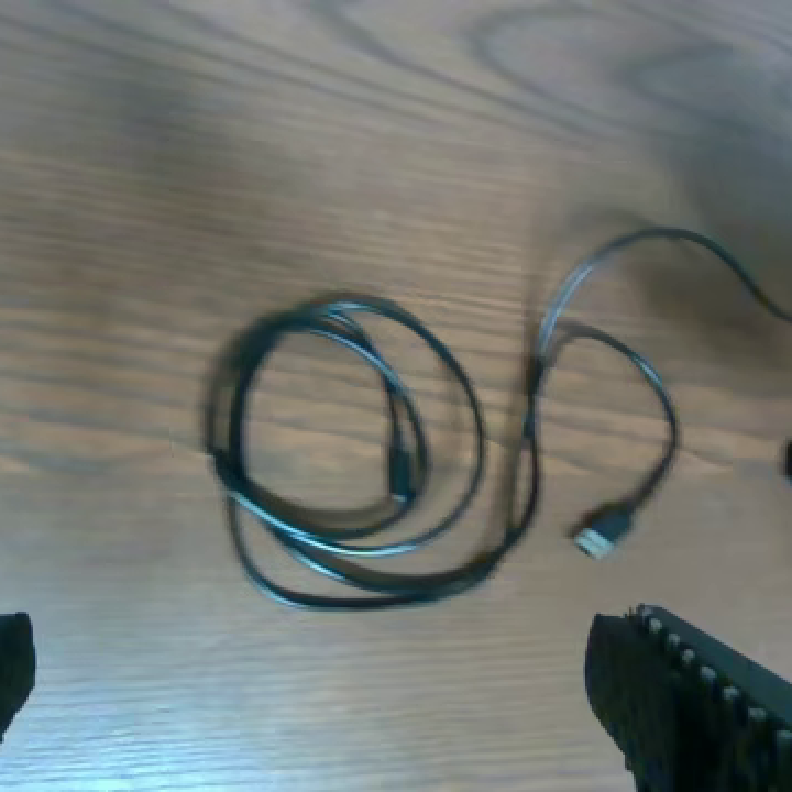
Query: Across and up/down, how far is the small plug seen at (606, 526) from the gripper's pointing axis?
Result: right by 147 mm and down by 146 mm
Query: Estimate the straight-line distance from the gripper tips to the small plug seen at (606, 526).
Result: approx. 306 mm
